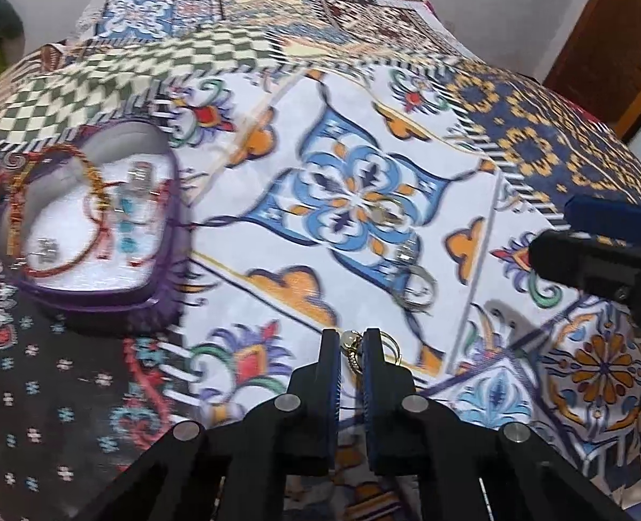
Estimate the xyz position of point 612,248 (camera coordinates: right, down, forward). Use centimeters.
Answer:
(9.1, -0.3, 7.3)

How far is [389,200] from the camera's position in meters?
0.173

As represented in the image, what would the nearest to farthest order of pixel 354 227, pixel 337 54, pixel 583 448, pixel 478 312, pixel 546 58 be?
pixel 583 448, pixel 478 312, pixel 354 227, pixel 337 54, pixel 546 58

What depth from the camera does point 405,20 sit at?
504mm

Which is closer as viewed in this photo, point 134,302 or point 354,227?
point 134,302

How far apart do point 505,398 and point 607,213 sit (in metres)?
0.091

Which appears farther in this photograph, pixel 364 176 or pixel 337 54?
pixel 337 54

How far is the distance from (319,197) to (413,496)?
0.473ft

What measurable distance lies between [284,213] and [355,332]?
6.9cm

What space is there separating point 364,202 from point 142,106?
0.154 m

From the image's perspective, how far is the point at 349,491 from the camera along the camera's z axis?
0.094 m

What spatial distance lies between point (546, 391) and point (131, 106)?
0.907 ft

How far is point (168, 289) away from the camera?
4.57 inches

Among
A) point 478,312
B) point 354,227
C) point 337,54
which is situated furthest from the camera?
point 337,54

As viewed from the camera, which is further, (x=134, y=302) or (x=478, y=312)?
(x=478, y=312)

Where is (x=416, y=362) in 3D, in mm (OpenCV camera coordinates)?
(38, 42, 126)

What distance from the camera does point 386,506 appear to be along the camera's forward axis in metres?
0.091

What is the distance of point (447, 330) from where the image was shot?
0.438 feet

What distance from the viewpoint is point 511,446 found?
0.182 feet

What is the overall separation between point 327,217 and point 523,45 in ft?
7.311

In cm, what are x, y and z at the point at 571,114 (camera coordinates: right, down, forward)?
(22.2, -13.3, 20.9)

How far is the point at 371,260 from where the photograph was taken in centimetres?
15.2

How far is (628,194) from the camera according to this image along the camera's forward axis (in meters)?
0.134
